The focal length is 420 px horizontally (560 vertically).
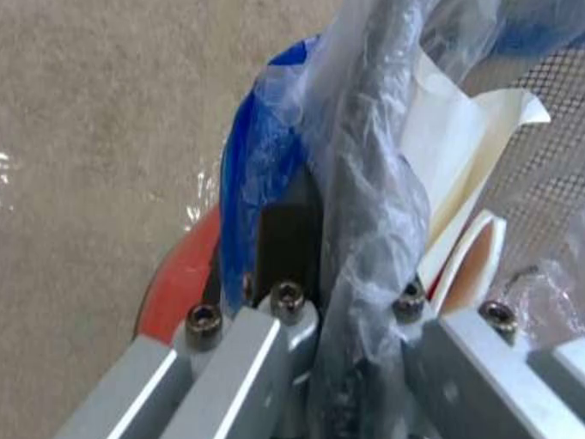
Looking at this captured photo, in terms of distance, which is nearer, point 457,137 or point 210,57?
point 457,137

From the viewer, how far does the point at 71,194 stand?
1.411 feet

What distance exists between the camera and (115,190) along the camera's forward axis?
0.457 meters

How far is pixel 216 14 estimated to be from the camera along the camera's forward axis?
607 mm

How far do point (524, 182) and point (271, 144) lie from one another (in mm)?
143

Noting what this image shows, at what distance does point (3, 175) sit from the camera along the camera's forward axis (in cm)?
39.9

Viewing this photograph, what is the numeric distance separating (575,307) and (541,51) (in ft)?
0.330

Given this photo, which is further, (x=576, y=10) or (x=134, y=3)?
(x=134, y=3)

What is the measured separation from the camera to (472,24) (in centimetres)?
13.8

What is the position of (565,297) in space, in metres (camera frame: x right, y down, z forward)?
(0.136, 0.029, 0.214)

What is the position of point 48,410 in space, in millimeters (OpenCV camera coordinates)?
(-215, 126, 369)

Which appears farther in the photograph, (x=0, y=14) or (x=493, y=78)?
(x=0, y=14)

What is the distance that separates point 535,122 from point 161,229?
38.3cm

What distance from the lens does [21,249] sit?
0.392 m

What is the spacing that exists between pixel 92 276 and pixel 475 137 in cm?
37.8

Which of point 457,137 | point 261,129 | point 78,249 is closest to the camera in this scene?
point 261,129

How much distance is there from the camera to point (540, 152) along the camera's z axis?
7.94 inches

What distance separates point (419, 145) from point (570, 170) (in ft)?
0.325

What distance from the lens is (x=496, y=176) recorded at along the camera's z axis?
0.211 metres

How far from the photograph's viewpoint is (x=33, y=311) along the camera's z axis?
0.383m

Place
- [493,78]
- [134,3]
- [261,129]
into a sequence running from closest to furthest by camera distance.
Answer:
[261,129] < [493,78] < [134,3]

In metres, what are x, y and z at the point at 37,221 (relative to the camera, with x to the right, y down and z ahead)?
(-0.251, 0.001, 0.406)

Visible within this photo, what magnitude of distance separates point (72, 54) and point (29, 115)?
0.078 m
